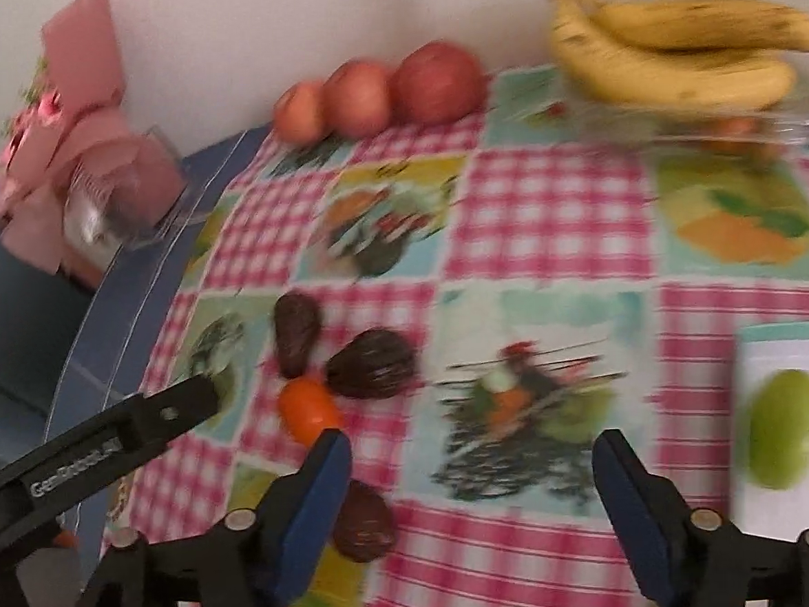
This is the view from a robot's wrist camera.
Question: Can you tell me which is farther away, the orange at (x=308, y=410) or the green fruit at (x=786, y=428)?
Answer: The orange, I'd say.

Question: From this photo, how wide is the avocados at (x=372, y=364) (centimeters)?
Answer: Probably around 3.7 cm.

